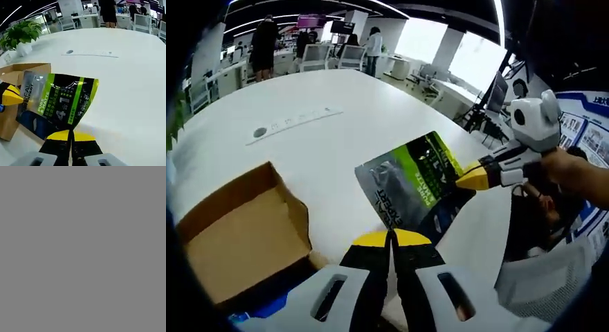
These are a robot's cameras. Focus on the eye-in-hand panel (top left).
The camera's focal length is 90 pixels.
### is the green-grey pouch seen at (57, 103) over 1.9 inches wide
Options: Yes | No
Yes

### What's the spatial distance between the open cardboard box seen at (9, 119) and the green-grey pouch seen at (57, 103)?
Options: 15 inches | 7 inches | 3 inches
7 inches

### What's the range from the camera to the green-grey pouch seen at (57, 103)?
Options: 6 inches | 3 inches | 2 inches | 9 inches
6 inches

